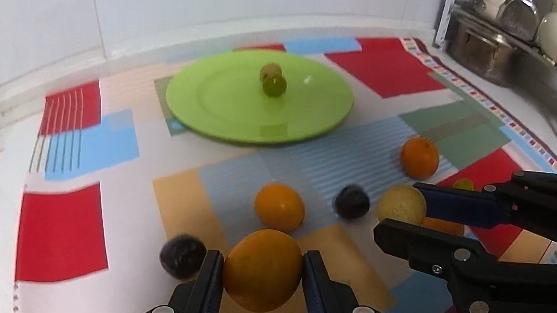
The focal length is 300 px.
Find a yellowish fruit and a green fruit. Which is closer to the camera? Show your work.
Yellowish fruit: pixel (264, 266), depth ≈ 11.0 cm
Green fruit: pixel (275, 85), depth ≈ 33.9 cm
Comparison: 11.0 < 33.9
Closer to the camera: yellowish fruit
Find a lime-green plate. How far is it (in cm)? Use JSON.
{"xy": [216, 96], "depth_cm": 34.4}
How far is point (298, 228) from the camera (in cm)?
22.3
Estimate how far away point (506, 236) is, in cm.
21.6
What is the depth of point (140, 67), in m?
0.382
